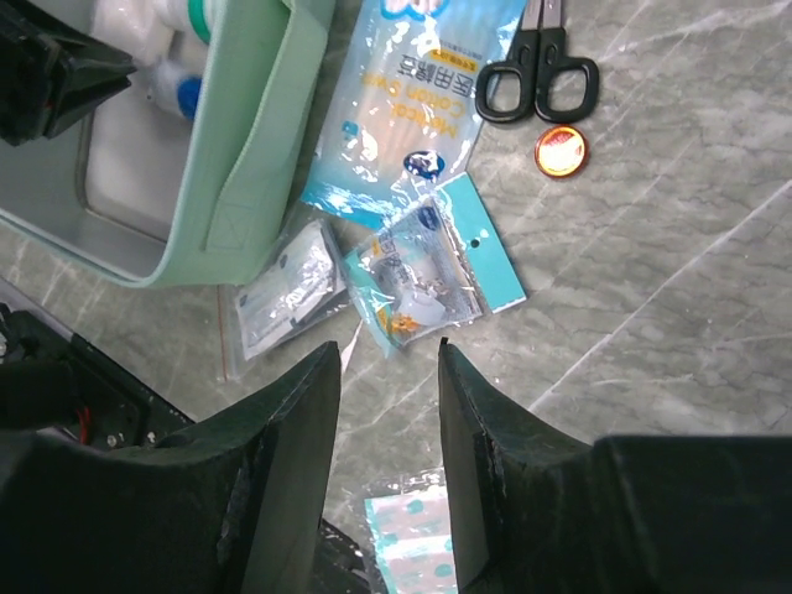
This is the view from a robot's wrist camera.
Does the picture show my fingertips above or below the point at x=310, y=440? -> Above
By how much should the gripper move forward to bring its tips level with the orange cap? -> 132 mm
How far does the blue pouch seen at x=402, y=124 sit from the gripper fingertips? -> 172 mm
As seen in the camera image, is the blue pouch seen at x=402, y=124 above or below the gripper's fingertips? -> Above
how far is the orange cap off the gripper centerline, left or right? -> Right 83 mm
